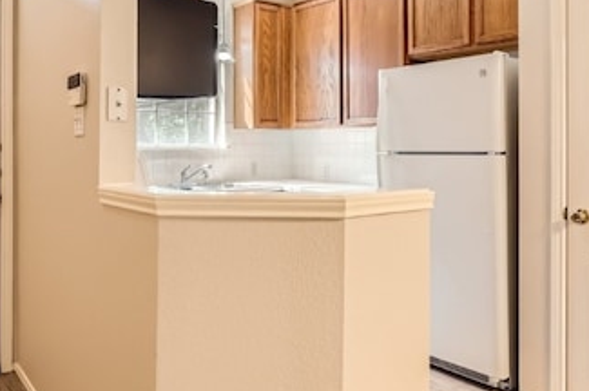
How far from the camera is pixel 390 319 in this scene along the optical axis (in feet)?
5.61

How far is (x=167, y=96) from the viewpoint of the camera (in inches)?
99.2

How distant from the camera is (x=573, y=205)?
99.9 inches

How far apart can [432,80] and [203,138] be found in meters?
2.10

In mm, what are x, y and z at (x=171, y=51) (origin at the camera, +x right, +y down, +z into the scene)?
(-543, -635, 2395)

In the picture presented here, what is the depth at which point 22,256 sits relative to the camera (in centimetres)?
294

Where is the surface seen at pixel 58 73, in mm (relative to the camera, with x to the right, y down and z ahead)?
(-1010, -525, 2328)

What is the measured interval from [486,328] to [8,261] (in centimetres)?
251

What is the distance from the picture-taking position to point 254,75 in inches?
172

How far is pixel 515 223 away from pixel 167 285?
6.74 ft

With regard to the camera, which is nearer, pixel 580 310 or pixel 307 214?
pixel 307 214

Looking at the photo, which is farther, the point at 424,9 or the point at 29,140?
the point at 424,9

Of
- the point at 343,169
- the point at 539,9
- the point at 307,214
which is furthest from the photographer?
the point at 343,169

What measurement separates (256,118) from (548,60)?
2378 mm

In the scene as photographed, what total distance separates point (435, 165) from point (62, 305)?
6.54 ft

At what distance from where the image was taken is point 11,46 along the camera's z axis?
2870 millimetres

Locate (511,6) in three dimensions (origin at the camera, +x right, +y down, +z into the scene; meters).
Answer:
(1.20, -1.05, 3.03)

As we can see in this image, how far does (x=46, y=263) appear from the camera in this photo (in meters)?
2.58

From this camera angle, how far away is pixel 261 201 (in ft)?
5.08

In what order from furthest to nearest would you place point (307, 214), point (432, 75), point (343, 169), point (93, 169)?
point (343, 169) → point (432, 75) → point (93, 169) → point (307, 214)

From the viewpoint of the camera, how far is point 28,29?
2739mm

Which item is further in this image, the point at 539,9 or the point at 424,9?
the point at 424,9

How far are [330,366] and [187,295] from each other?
1.43 feet
